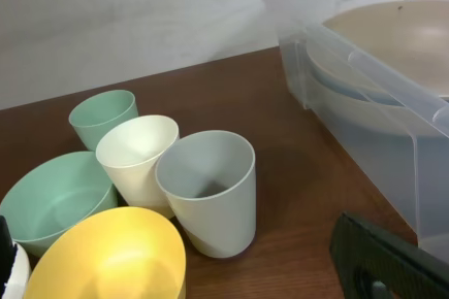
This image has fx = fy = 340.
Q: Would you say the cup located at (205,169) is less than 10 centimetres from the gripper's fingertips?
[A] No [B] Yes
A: A
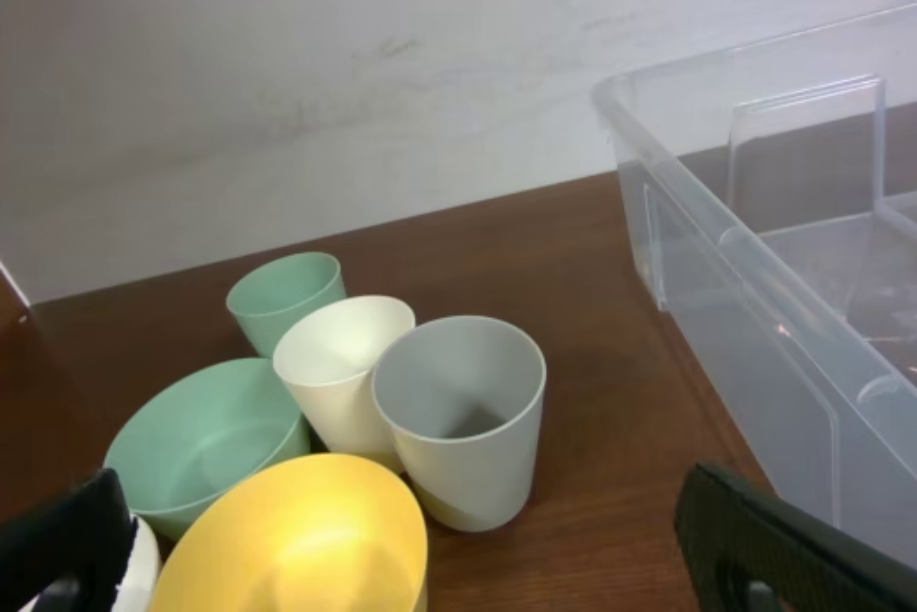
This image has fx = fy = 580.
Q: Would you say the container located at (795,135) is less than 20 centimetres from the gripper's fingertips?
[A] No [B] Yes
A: A
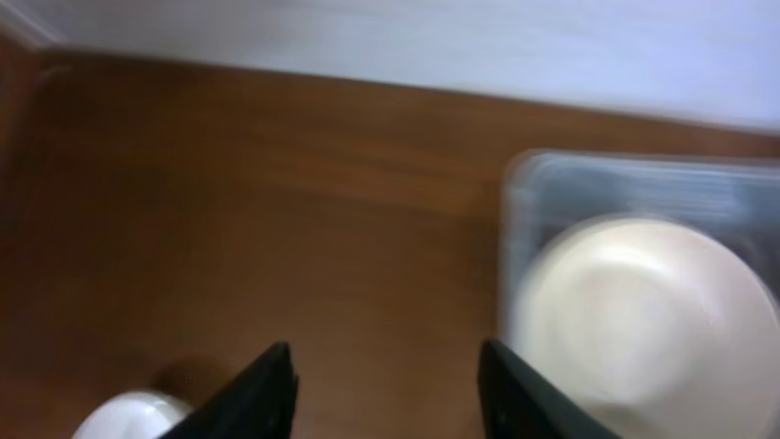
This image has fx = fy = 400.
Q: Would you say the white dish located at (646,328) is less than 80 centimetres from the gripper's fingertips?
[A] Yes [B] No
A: A
